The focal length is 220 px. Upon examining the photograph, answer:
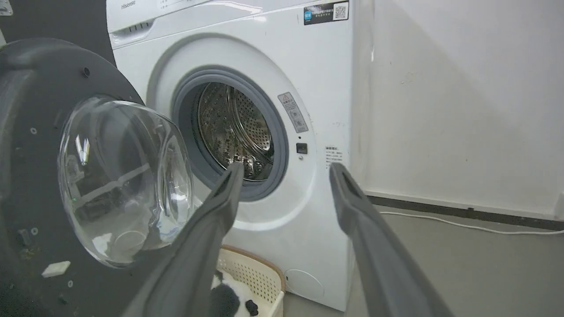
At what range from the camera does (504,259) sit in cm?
65.5

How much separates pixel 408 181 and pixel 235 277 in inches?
29.29

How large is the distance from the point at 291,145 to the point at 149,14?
16.49 inches

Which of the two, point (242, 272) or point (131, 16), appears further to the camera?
point (242, 272)

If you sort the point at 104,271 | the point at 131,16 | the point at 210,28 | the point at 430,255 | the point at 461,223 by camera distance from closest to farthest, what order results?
the point at 104,271 < the point at 210,28 < the point at 131,16 < the point at 430,255 < the point at 461,223

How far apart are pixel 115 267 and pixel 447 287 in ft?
2.690

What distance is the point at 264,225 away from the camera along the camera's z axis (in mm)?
565

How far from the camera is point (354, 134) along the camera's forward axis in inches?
15.31

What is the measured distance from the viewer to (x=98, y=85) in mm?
327

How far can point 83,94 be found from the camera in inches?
11.82

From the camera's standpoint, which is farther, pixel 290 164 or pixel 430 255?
pixel 430 255

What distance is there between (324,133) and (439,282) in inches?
24.60

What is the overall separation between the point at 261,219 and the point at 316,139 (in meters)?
0.288

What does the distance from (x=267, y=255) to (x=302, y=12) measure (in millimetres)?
571

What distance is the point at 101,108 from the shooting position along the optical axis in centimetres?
32.1

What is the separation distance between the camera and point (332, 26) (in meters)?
0.306

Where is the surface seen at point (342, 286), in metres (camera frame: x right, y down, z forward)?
(0.154, 0.325, 0.529)

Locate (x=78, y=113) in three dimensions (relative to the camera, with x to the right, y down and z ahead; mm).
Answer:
(-277, -58, 287)

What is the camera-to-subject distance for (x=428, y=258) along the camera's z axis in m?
0.702

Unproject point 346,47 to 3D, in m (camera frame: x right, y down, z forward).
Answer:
(0.095, -0.156, 0.310)

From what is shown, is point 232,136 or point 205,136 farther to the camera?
point 232,136

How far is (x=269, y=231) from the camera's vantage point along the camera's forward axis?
557mm

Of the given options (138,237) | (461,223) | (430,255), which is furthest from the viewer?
(461,223)
